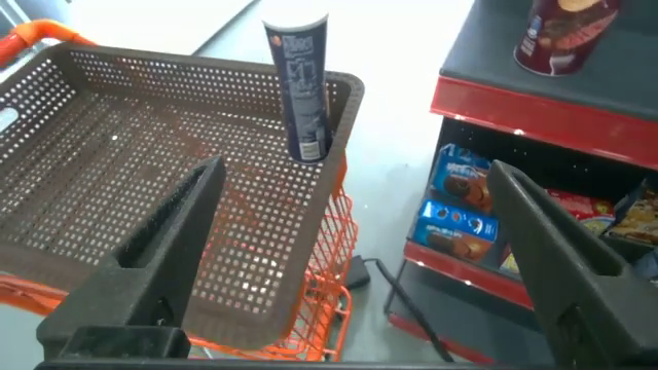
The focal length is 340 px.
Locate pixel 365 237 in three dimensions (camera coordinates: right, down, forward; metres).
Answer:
(0.136, 0.189, 1.285)

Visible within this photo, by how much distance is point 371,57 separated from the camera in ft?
6.206

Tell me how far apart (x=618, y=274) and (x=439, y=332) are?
3.243ft

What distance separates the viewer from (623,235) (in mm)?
631

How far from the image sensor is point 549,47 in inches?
12.64

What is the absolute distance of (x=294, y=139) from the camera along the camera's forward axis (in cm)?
42.4

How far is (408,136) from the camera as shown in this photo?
1.549 m

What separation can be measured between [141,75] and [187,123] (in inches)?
4.57

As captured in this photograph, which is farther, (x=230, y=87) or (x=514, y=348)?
(x=514, y=348)

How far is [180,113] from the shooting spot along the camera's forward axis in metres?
0.549

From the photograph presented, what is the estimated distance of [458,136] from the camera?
0.753 meters

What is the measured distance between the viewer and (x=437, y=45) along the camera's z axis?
6.234ft

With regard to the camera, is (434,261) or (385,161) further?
(385,161)

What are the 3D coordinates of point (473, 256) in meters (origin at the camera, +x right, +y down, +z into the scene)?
(0.267, 0.126, 0.622)

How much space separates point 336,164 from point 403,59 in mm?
1695

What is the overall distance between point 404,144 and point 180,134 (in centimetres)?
116.0

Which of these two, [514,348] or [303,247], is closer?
[303,247]

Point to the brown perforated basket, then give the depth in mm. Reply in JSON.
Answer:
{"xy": [103, 176], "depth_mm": 486}
